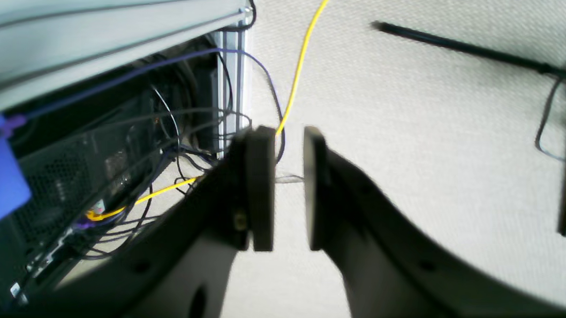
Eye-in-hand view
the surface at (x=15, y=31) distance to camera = 168 mm
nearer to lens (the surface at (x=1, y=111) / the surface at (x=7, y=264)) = the surface at (x=1, y=111)
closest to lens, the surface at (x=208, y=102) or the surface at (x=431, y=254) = the surface at (x=431, y=254)
